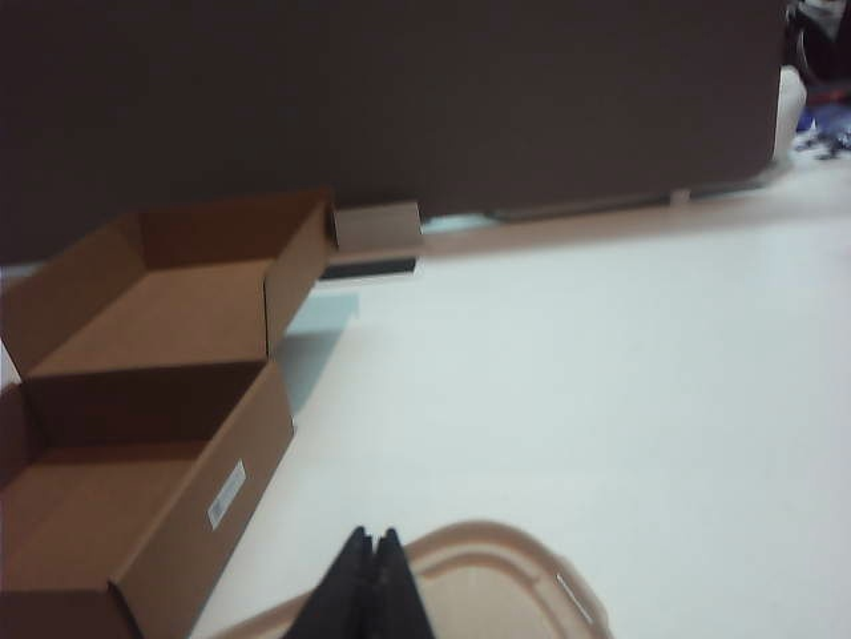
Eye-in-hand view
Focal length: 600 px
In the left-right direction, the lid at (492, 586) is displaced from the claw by 3.5 cm to the right.
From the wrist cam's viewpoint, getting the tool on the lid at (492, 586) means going down.
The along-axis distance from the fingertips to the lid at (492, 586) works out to 11.7 cm.
